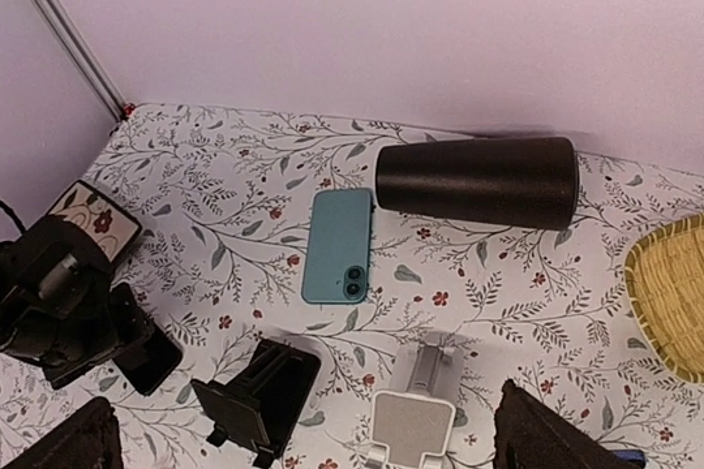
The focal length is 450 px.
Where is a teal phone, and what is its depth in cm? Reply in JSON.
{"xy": [335, 274], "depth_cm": 47.4}
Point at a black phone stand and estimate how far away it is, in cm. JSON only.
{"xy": [254, 411], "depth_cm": 31.7}
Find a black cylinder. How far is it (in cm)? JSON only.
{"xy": [489, 180], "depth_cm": 41.2}
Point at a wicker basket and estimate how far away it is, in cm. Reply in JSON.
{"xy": [672, 265], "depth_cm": 35.3}
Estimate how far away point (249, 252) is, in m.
0.53
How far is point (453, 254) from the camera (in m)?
0.46
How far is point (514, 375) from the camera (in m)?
0.36
